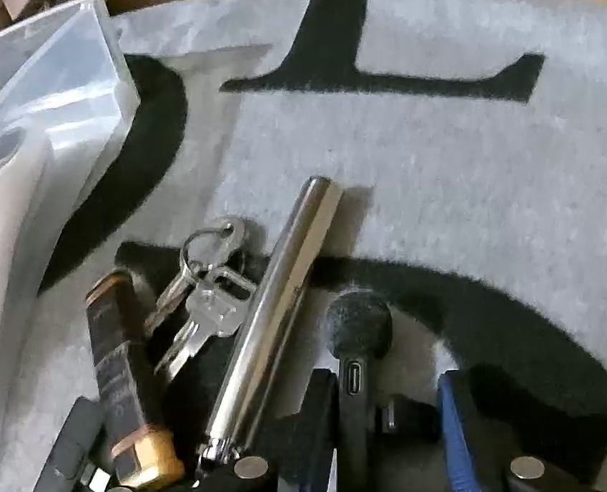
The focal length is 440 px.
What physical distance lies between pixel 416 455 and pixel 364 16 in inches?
9.87

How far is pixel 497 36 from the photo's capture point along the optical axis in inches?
8.64

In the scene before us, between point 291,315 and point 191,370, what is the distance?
0.038 metres

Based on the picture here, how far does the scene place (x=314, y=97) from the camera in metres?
0.211

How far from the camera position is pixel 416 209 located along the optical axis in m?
0.159

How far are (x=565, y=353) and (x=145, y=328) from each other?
0.140m

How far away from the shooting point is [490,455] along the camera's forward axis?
0.246ft

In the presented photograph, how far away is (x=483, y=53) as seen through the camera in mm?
216

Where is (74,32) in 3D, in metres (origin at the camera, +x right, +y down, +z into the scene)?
(-0.123, -0.110, 0.187)

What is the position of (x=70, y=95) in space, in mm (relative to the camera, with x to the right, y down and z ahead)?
(-150, -95, 238)

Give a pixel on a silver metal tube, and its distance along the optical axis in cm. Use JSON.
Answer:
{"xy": [273, 311], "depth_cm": 13.1}

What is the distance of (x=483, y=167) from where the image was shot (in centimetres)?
16.6

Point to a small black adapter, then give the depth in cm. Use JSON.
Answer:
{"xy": [66, 458], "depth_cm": 12.0}

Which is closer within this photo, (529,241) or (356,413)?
(356,413)

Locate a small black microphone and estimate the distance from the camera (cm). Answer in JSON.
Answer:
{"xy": [356, 368], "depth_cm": 11.8}

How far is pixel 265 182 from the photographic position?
0.181 metres

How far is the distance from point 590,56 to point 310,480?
0.800ft

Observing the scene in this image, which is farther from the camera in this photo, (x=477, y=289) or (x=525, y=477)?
(x=477, y=289)

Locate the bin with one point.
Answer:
[37,41]

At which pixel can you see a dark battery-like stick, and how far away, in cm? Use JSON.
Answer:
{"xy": [120, 368], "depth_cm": 12.6}

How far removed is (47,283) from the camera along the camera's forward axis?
172 millimetres

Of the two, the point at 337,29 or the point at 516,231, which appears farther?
the point at 337,29
